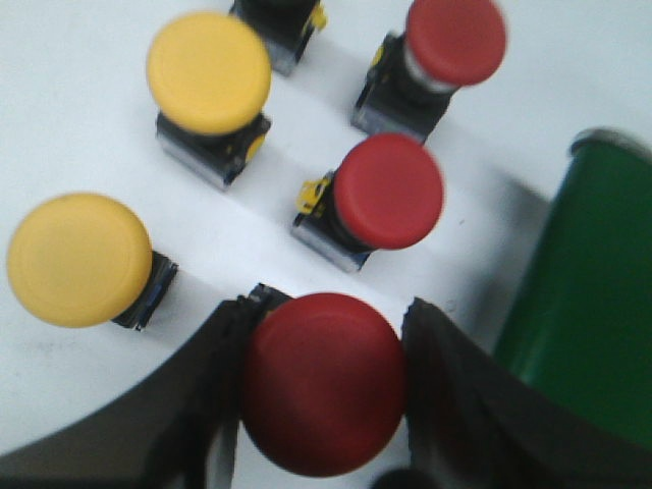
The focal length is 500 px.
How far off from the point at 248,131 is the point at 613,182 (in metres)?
0.14

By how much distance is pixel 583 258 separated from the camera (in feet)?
0.59

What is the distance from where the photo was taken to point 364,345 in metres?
0.11

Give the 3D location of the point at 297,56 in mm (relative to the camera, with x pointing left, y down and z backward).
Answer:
(13, -75, -227)

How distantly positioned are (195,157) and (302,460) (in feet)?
0.43

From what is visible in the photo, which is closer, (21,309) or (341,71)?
(21,309)

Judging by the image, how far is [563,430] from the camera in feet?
0.23

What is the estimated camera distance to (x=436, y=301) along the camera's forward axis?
24.0 centimetres

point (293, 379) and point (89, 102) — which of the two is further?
point (89, 102)

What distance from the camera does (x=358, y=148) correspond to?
0.540 feet

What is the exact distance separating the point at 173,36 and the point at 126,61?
0.09 m

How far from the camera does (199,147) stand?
0.636 feet

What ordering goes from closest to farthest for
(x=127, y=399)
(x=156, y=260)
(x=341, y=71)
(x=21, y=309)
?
(x=127, y=399) → (x=156, y=260) → (x=21, y=309) → (x=341, y=71)

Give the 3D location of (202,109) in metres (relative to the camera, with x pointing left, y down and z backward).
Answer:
(0.039, -0.035, -0.156)

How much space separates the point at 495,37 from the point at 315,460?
0.503ft

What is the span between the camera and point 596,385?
0.17 m

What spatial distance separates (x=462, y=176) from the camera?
0.26 m

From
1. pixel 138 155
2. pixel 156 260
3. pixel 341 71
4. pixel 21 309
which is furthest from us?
pixel 341 71

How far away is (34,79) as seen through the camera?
21.9 centimetres

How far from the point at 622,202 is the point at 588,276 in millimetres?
32

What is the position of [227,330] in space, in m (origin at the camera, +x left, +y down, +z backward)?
(0.021, 0.023, -0.105)

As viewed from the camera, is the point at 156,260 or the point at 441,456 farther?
the point at 156,260

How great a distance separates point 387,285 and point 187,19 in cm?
14.2
